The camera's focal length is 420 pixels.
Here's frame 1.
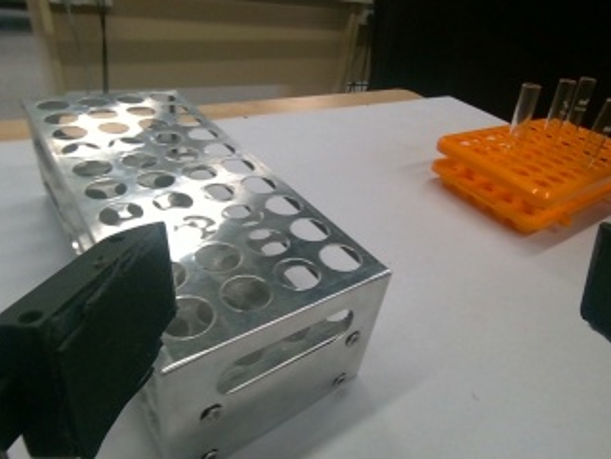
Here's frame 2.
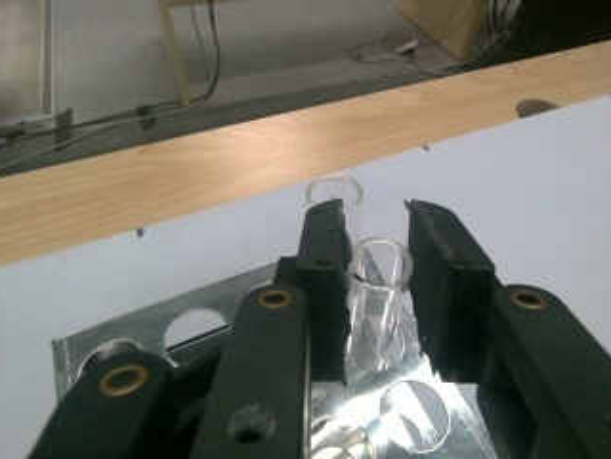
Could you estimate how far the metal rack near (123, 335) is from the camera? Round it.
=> 20cm
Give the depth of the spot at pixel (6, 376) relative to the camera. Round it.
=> 19cm
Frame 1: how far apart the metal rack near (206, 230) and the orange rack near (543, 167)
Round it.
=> 33cm
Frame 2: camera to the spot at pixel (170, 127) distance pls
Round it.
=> 145cm
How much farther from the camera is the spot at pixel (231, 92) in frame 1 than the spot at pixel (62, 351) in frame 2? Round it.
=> 156cm
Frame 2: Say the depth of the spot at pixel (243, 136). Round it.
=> 34cm
